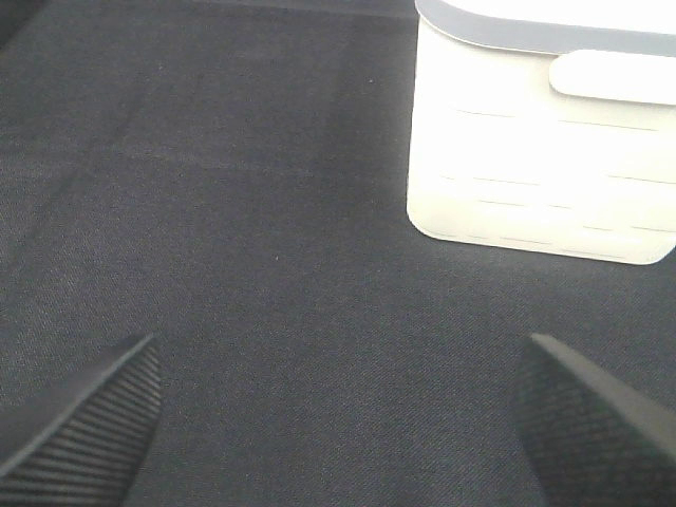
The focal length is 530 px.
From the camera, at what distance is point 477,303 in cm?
41.6

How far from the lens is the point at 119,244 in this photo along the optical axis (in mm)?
444

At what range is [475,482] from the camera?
0.335m

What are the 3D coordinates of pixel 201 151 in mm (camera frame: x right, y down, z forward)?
(-133, -81, 512)

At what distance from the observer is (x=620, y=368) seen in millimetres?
383

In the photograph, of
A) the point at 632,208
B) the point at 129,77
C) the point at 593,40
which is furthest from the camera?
the point at 129,77

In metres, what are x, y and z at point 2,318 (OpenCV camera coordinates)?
(-0.254, 0.063, 0.404)

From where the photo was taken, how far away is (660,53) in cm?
27.2

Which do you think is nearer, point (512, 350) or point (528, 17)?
point (528, 17)

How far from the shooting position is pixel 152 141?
520 millimetres

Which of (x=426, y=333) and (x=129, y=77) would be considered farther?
(x=129, y=77)

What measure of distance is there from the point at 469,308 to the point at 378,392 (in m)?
0.100

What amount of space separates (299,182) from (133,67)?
25.6 centimetres

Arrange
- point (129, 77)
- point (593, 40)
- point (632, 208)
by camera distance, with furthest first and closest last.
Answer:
1. point (129, 77)
2. point (632, 208)
3. point (593, 40)

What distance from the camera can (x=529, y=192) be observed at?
1.227 feet

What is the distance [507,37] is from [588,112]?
0.069m

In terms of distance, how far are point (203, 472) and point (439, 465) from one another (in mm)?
151

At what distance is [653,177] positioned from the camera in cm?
34.3

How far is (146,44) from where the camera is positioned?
0.619 metres

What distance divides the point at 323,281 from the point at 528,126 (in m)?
0.194

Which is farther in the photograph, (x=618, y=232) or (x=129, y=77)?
(x=129, y=77)

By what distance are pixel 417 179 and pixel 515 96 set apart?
0.346 feet

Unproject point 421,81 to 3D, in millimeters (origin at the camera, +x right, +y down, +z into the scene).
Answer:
(53, -97, 334)
